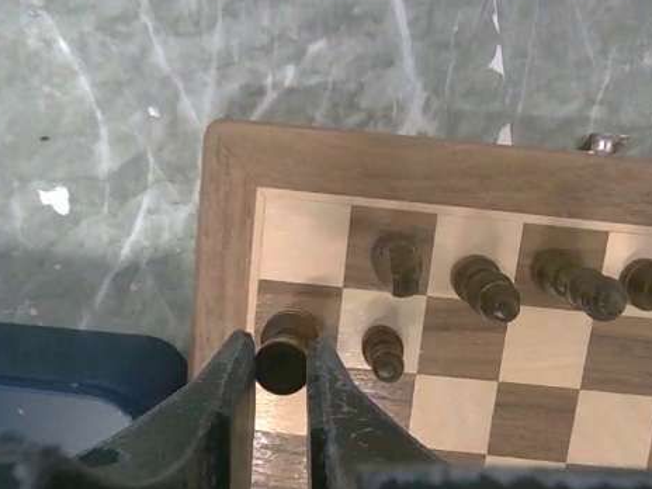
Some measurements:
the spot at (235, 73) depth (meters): 0.234
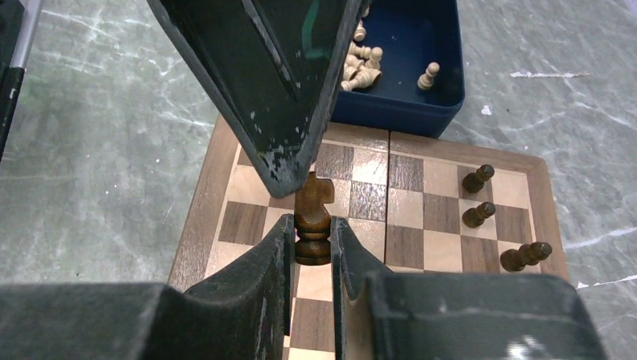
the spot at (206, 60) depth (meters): 0.108
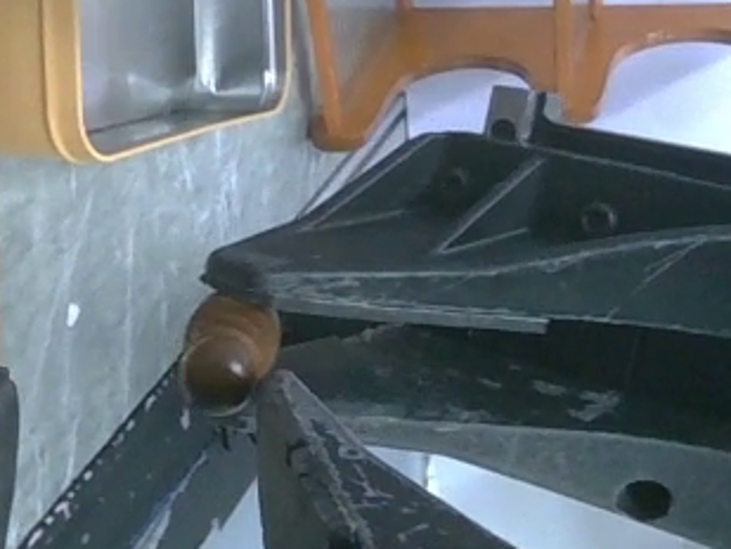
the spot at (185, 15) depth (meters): 0.498
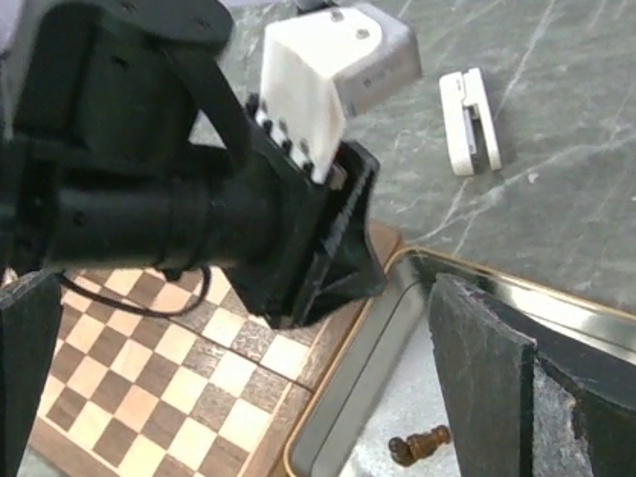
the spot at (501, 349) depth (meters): 0.106
